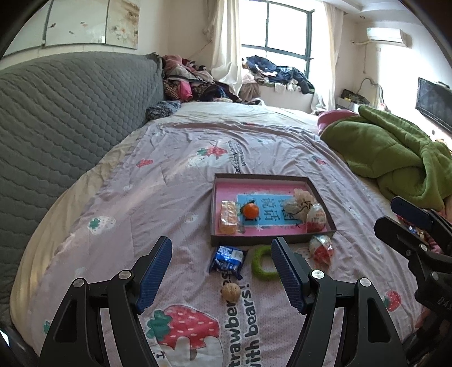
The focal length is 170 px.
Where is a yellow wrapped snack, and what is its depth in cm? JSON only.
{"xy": [228, 216], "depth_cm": 38.8}
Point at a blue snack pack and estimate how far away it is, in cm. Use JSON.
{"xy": [226, 259], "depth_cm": 30.9}
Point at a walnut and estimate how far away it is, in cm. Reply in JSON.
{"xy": [231, 292], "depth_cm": 25.7}
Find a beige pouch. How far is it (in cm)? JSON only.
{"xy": [299, 204], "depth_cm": 42.9}
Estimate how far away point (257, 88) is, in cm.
238.2
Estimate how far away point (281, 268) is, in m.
0.095
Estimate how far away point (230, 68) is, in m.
1.989
